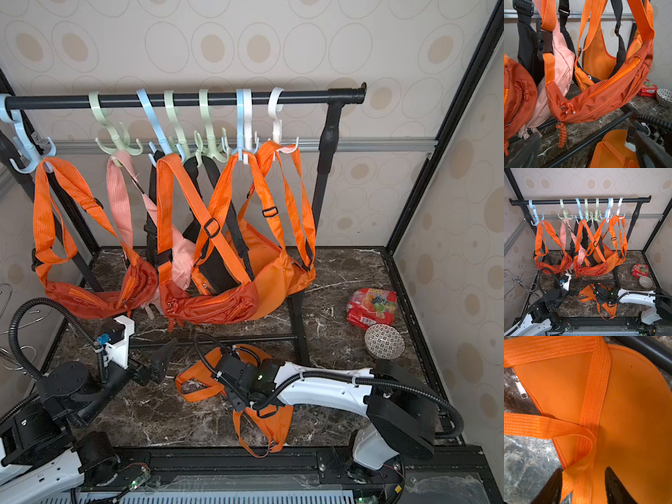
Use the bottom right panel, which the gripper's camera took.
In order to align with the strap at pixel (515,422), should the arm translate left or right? For the strap at pixel (515,422), it's left.
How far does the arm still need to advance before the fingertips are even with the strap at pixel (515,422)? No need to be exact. Still 1 in.
